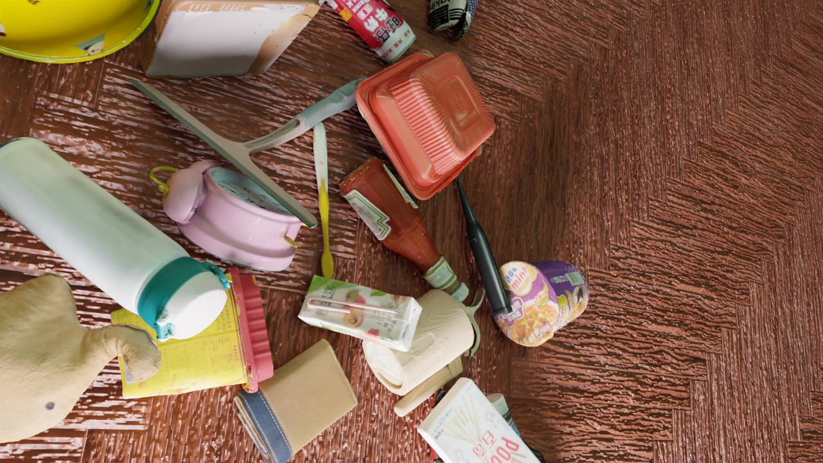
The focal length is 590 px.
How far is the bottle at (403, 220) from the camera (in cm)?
71.0
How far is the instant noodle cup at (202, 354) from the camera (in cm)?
54.8
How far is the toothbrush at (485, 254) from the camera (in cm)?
77.9
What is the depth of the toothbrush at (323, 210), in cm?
68.8
